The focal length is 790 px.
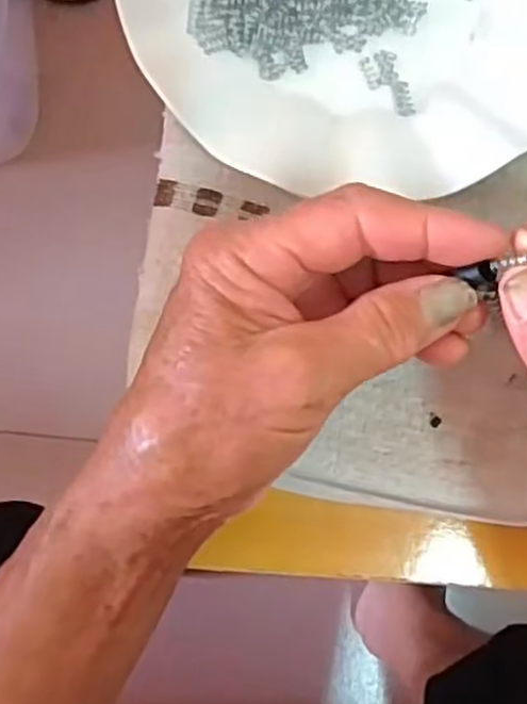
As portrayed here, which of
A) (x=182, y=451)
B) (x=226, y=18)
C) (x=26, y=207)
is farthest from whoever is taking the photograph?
(x=26, y=207)

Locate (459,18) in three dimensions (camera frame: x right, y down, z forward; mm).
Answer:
(82, -139, 312)

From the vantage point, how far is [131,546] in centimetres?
24.4

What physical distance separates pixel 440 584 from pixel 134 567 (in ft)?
1.88

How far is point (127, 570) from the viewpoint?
0.821 feet

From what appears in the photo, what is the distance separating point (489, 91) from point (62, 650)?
0.25 m

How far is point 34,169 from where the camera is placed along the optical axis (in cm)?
80.3

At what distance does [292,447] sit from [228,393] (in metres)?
0.03

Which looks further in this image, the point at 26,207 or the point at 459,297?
the point at 26,207

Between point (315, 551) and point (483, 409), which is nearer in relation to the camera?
point (483, 409)

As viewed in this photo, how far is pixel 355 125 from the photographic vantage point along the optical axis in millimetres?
307

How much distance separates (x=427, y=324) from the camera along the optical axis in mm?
240

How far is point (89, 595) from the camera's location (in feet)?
0.83

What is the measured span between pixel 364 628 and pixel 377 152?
1.985 ft

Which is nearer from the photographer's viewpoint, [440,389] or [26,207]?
[440,389]

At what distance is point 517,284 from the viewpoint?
0.23 metres

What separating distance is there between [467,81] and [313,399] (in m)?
0.16

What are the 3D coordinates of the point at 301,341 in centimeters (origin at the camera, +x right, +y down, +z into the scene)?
(1.2, -0.3, 22.6)

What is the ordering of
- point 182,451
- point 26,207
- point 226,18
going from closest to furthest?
point 182,451 < point 226,18 < point 26,207

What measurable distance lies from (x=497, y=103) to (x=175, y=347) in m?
0.17

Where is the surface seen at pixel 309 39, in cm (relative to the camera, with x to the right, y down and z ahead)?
(1.9, -12.5, 30.6)

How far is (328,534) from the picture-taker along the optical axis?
2.669 ft

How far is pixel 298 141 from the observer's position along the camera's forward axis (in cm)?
29.7
